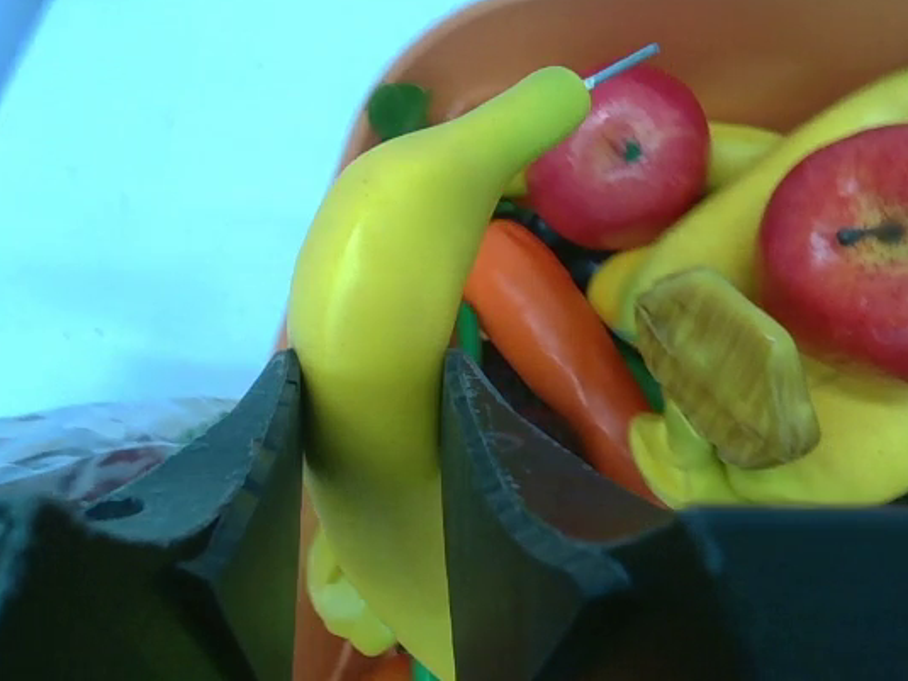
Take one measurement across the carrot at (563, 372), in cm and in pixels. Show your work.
Physical size ~ 3.8 cm
Opposite edges: (537, 393), (611, 336)
Size in the image = sqrt((611 - 537)**2 + (393 - 336)**2) = 93 px
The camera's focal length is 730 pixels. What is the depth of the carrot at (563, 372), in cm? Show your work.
Distance = focal length * physical size / size in the image = 730 * 3.8 / 93 = 29.8 cm
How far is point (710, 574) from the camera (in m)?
0.034
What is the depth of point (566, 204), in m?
0.284
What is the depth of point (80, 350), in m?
0.581
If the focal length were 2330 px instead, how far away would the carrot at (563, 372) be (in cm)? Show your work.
Distance = focal length * physical size / size in the image = 2330 * 3.8 / 93 = 95.2 cm
